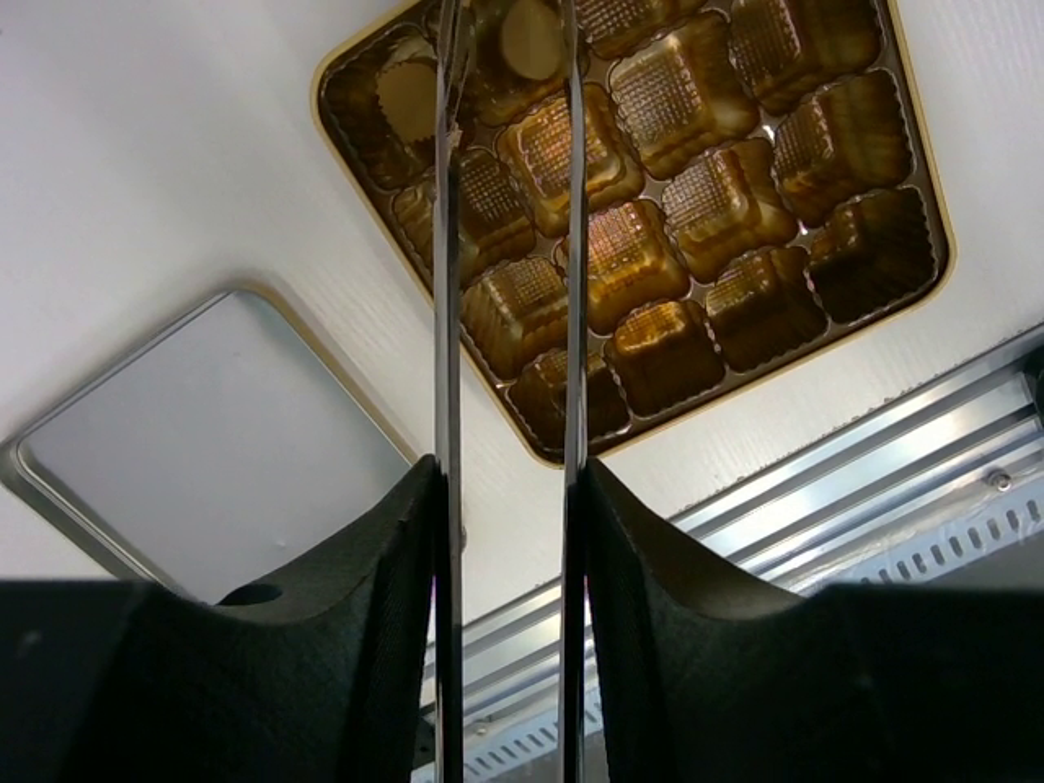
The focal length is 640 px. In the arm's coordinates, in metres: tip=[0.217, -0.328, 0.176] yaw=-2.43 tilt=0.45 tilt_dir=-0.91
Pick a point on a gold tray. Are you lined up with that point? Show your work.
Gold tray: pixel (212, 441)
Spot straight below the gripper: (504, 308)
Offset right in the image: about -0.151 m
Offset up in the image: about -0.082 m
Image right, in the arm's axes = (cos(yaw), sin(yaw)) = (cos(-2.43), sin(-2.43)) = (-0.757, -0.653)
Image up, in the arm's axes = (-sin(yaw), cos(yaw)) = (0.653, -0.757)
Move = offset right * image right + offset up * image up = -0.151 * (-0.757, -0.653) + (-0.082) * (0.653, -0.757) = (0.061, 0.161) m
New position = tip + move = (0.217, -0.328) + (0.061, 0.161) = (0.278, -0.167) m
Distance to move = sqrt(0.061^2 + 0.161^2) = 0.172 m
Lined up (within 0.02 m)? 0.172 >= 0.02, so no
